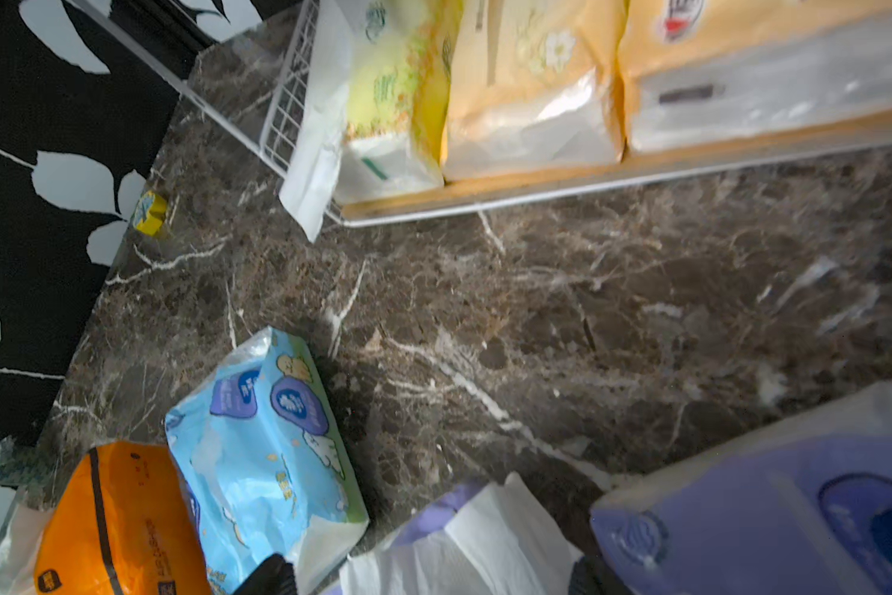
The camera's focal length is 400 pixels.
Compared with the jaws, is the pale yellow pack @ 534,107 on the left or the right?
I'd say right.
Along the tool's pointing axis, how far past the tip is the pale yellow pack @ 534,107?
Roughly 0.13 m ahead of the tips.
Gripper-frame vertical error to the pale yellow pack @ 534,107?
You'd move 0.09 m up.
